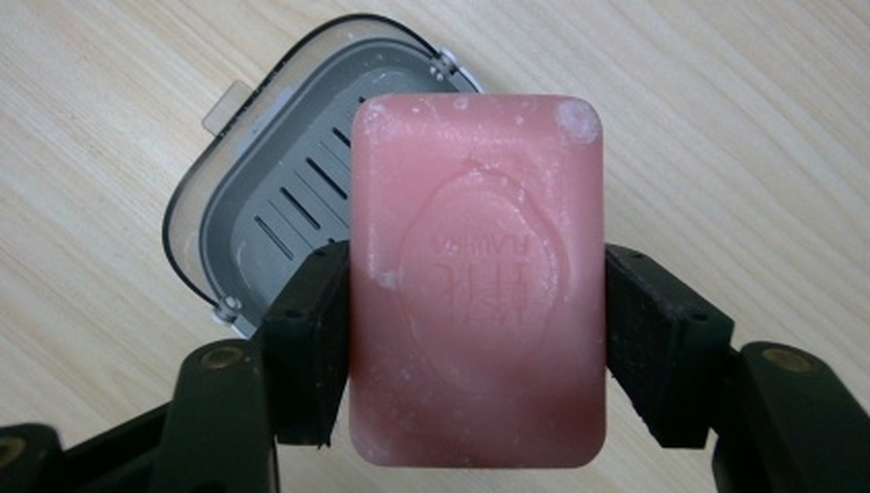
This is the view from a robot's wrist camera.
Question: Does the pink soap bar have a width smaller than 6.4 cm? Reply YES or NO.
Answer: YES

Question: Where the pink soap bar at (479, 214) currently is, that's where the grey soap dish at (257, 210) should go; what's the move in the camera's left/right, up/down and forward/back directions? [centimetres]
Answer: right: 8.3, then down: 0.9, then back: 10.5

